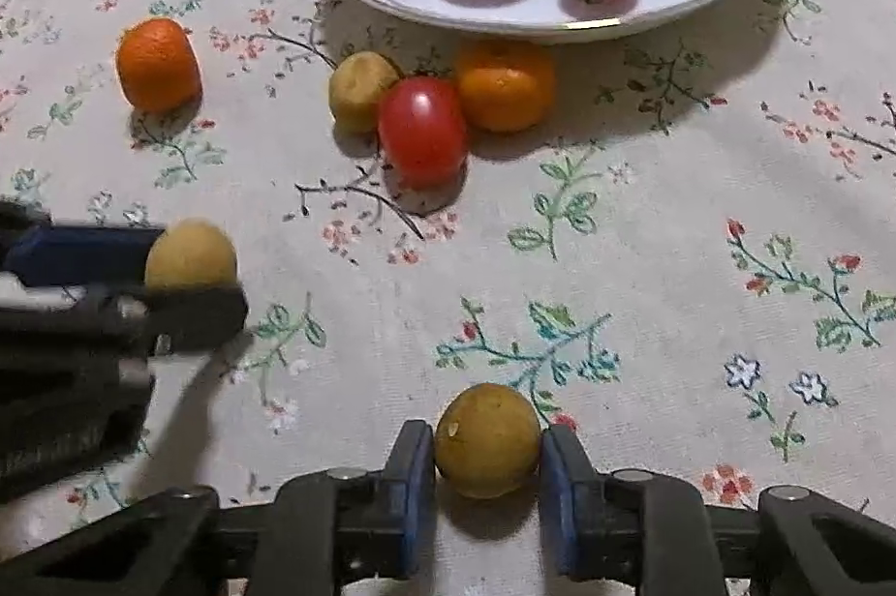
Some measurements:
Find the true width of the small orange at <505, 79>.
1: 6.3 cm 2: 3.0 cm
2
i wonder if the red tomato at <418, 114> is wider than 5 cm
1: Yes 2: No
2
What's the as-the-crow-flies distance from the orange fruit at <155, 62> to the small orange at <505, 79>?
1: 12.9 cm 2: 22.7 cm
1
